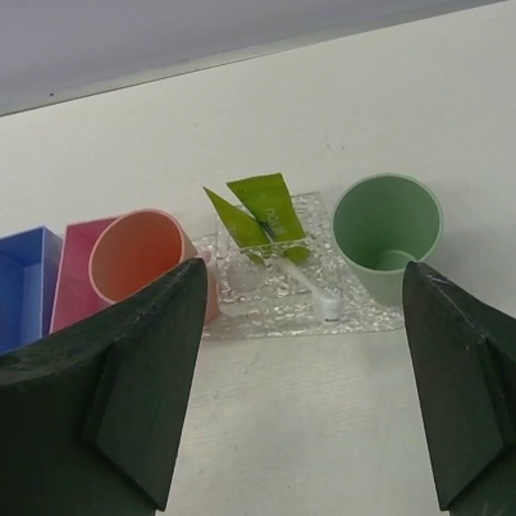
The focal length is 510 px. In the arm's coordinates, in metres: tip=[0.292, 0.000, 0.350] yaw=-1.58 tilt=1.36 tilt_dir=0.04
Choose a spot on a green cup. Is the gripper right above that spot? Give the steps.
Green cup: pixel (388, 233)
Spot straight below the gripper: (385, 408)
Error right in the image ≈ 0.016 m
Error up in the image ≈ 0.154 m
Image right, in the arm's axes = (cos(yaw), sin(yaw)) = (cos(-1.58), sin(-1.58)) = (-0.009, -1.000)
Image up, in the arm's axes = (-sin(yaw), cos(yaw)) = (1.000, -0.009)
Move = error right * image right + error up * image up = 0.016 * (-0.009, -1.000) + 0.154 * (1.000, -0.009) = (0.154, -0.017) m
New position = tip + move = (0.292, 0.000) + (0.154, -0.017) = (0.446, -0.017) m
Length of the move = sqrt(0.154^2 + (-0.017)^2) = 0.155 m
Lined up (within 0.02 m)? 0.155 >= 0.02, so no
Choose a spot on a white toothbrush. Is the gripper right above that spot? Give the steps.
White toothbrush: pixel (314, 284)
Spot straight below the gripper: (385, 408)
Error right in the image ≈ -0.064 m
Error up in the image ≈ 0.120 m
Image right, in the arm's axes = (cos(yaw), sin(yaw)) = (cos(-1.58), sin(-1.58)) = (-0.009, -1.000)
Image up, in the arm's axes = (-sin(yaw), cos(yaw)) = (1.000, -0.009)
Move = error right * image right + error up * image up = -0.064 * (-0.009, -1.000) + 0.120 * (1.000, -0.009) = (0.121, 0.063) m
New position = tip + move = (0.292, 0.000) + (0.121, 0.063) = (0.413, 0.063) m
Length of the move = sqrt(0.121^2 + 0.063^2) = 0.136 m
Lined up (within 0.02 m)? 0.136 >= 0.02, so no
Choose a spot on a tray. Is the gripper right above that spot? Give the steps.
Tray: pixel (290, 319)
Spot straight below the gripper: (385, 408)
Error right in the image ≈ -0.090 m
Error up in the image ≈ 0.086 m
Image right, in the arm's axes = (cos(yaw), sin(yaw)) = (cos(-1.58), sin(-1.58)) = (-0.009, -1.000)
Image up, in the arm's axes = (-sin(yaw), cos(yaw)) = (1.000, -0.009)
Move = error right * image right + error up * image up = -0.090 * (-0.009, -1.000) + 0.086 * (1.000, -0.009) = (0.087, 0.089) m
New position = tip + move = (0.292, 0.000) + (0.087, 0.089) = (0.379, 0.089) m
Length of the move = sqrt(0.087^2 + 0.089^2) = 0.124 m
Lined up (within 0.02 m)? 0.124 >= 0.02, so no
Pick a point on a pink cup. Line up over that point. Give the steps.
Pink cup: pixel (138, 260)
Spot straight below the gripper: (385, 408)
Error right in the image ≈ -0.218 m
Error up in the image ≈ 0.127 m
Image right, in the arm's axes = (cos(yaw), sin(yaw)) = (cos(-1.58), sin(-1.58)) = (-0.009, -1.000)
Image up, in the arm's axes = (-sin(yaw), cos(yaw)) = (1.000, -0.009)
Move = error right * image right + error up * image up = -0.218 * (-0.009, -1.000) + 0.127 * (1.000, -0.009) = (0.129, 0.217) m
New position = tip + move = (0.292, 0.000) + (0.129, 0.217) = (0.421, 0.217) m
Length of the move = sqrt(0.129^2 + 0.217^2) = 0.252 m
Already lined up (within 0.02 m)? 0.252 >= 0.02, so no
